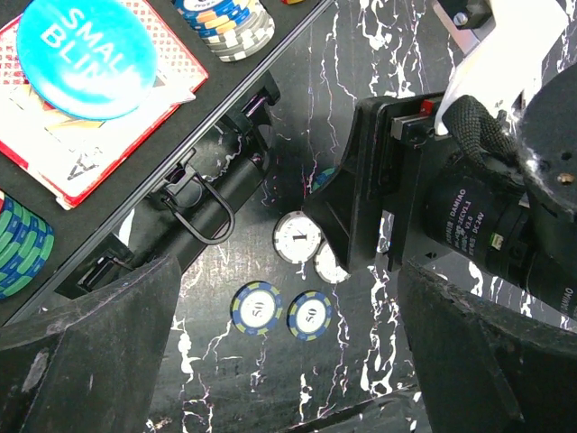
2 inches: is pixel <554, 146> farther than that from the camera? Yes.
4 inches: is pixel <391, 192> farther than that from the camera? Yes.
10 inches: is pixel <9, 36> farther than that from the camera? No.
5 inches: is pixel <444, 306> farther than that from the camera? No.
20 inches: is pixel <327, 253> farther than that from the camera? No.
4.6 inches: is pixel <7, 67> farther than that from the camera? Yes.
